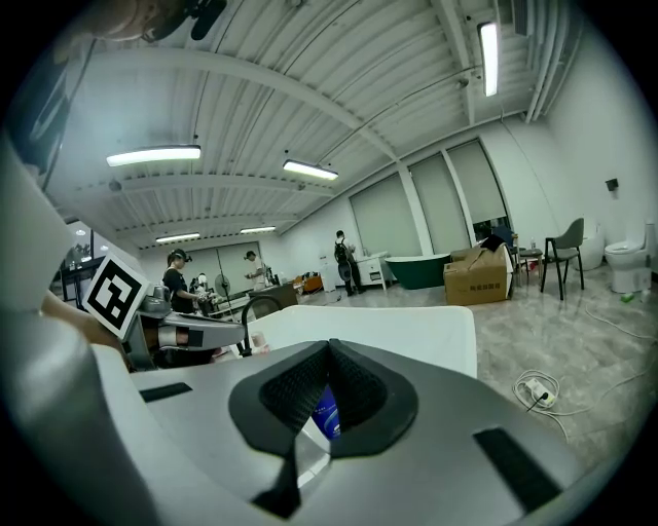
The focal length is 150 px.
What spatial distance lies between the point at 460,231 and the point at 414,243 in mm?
995

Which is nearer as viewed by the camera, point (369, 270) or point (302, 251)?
point (369, 270)

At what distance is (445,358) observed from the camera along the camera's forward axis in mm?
525

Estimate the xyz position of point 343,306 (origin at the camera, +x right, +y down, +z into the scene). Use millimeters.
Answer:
(270, 866, 2961)

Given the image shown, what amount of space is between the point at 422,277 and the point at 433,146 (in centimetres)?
274.7

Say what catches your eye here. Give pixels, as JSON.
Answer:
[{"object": "blue bottle", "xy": [327, 411]}]

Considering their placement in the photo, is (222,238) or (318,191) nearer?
(318,191)

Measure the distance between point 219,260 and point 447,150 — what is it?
670.4 cm

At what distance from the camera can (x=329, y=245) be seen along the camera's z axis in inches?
188.26

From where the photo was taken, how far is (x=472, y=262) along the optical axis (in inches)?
56.83

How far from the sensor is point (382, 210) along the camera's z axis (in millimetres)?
3628

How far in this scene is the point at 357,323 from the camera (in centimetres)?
93.3

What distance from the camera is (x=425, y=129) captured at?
85.03 inches

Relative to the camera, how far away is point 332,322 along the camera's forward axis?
1079 mm

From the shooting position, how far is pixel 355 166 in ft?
10.735

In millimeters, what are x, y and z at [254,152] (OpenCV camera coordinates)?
(-1194, -1738, 2018)

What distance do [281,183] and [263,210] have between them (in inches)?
58.47

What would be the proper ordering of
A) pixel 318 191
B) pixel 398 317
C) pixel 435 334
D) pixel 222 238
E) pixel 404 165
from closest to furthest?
pixel 435 334, pixel 398 317, pixel 404 165, pixel 318 191, pixel 222 238
